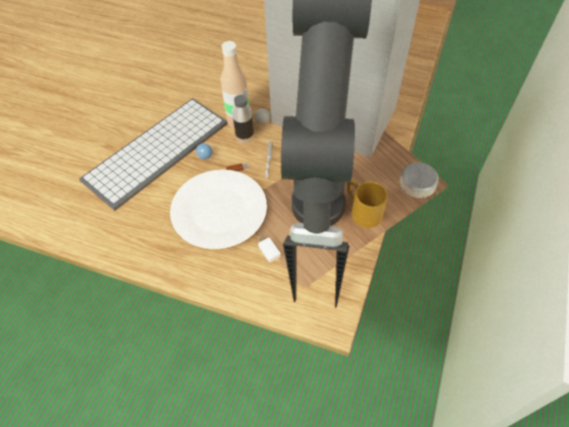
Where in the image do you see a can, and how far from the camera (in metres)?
(418, 180), 1.129 metres

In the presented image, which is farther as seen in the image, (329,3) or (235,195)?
(235,195)

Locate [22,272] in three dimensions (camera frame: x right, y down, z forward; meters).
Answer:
(-0.978, 0.219, 1.900)

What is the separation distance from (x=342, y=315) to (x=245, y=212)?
32.0 cm

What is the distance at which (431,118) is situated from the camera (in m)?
2.304

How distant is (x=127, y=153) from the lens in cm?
121.8

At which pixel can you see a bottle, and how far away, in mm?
(242,120), 1181 mm

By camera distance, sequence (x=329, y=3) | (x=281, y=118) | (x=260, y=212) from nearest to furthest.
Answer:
(x=329, y=3)
(x=260, y=212)
(x=281, y=118)

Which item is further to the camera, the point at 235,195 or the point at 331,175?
the point at 235,195

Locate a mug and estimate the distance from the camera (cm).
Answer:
[369, 198], 111.9 cm

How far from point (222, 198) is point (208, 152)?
12.4cm

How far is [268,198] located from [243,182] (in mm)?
70

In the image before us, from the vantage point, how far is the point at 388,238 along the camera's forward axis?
1947 millimetres

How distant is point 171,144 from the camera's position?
1228mm

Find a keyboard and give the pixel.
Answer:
(152, 153)

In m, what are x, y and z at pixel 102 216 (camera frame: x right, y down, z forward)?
(-0.407, 0.006, 1.134)

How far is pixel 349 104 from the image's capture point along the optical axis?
3.640 feet

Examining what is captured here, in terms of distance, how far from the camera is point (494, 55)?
2.549 m

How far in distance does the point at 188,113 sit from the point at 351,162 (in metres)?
0.720

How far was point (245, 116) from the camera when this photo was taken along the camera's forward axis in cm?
117.5

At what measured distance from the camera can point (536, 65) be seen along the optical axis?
1562mm
